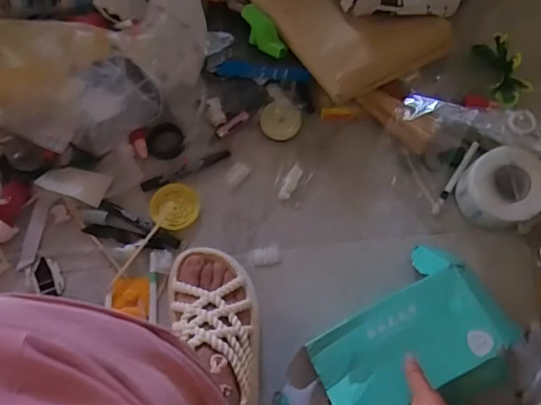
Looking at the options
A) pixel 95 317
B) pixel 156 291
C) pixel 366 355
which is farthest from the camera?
pixel 156 291

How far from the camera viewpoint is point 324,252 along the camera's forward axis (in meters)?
0.68

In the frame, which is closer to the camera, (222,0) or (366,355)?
(366,355)

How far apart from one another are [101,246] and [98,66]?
0.806 ft

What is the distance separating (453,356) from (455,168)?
0.874ft

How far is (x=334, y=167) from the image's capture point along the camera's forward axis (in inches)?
27.85

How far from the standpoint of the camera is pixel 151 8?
2.288ft

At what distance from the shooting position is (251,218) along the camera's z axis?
68.6 cm

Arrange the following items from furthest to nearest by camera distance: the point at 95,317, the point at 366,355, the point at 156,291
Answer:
the point at 156,291 > the point at 366,355 > the point at 95,317

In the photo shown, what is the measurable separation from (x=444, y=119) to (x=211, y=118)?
0.32 metres

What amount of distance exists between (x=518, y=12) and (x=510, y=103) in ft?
0.73

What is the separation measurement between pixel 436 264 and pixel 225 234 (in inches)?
10.81

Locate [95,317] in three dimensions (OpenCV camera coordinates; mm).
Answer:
(-96, 63, 273)

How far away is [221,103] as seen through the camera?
2.372ft

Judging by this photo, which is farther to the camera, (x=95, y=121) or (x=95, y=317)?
(x=95, y=121)

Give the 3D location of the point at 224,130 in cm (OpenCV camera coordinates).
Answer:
(-6.6, -10.2, 71.1)

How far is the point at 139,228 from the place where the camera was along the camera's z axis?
66.8cm

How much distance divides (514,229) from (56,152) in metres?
0.62

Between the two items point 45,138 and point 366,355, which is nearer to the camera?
point 366,355

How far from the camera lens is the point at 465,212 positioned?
67.6 cm

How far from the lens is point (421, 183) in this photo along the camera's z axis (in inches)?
27.02

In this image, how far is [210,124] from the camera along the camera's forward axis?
710mm

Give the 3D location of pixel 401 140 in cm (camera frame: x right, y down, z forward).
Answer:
(18.3, -8.6, 69.6)
